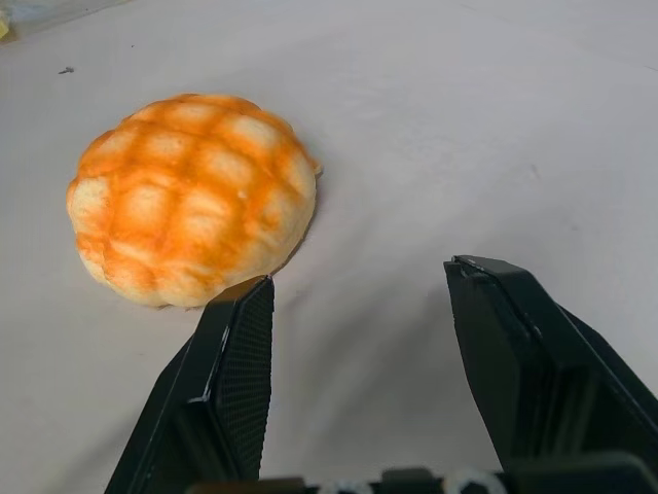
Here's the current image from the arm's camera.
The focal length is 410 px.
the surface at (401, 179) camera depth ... 17 centimetres.
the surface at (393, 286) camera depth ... 14 centimetres.
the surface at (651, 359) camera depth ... 11 centimetres.
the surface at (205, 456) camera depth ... 6 centimetres.
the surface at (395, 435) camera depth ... 10 centimetres.
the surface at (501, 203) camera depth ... 15 centimetres.
